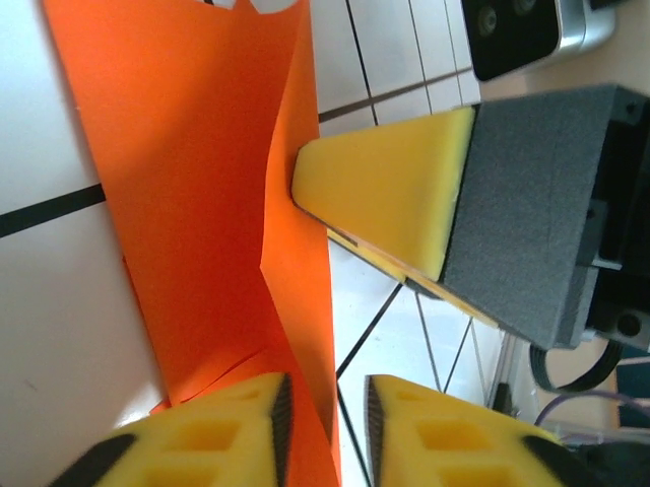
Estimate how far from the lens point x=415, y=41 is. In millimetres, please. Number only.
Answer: 279
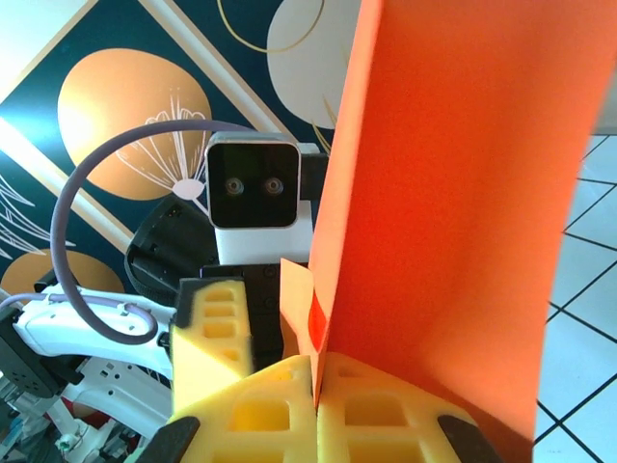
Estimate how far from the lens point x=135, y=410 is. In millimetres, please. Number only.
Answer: 423
